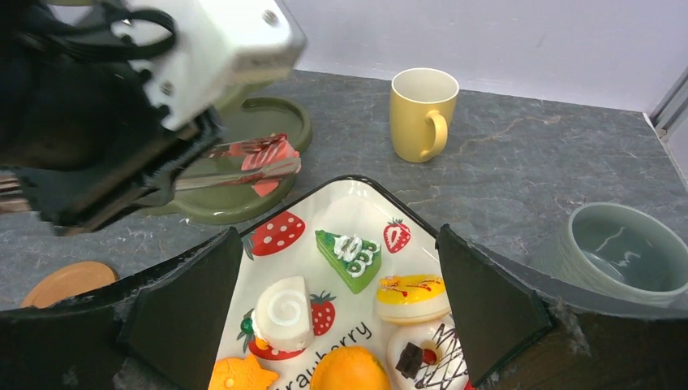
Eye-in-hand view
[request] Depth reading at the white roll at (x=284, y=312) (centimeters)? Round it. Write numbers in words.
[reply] Thirty centimetres.
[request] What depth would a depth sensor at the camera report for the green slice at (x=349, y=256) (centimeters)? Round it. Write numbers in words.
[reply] Thirty-four centimetres.
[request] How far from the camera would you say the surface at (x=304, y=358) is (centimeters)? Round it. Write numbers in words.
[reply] Thirty-one centimetres.
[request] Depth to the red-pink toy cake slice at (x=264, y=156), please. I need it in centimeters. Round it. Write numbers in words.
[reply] Thirty-four centimetres.
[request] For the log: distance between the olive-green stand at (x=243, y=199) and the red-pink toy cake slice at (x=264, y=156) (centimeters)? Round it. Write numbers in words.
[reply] Eleven centimetres.
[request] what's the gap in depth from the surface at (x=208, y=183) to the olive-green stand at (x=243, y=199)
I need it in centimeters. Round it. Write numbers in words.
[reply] Thirteen centimetres.
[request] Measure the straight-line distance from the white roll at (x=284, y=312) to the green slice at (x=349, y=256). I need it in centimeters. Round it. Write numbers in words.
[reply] Eight centimetres.
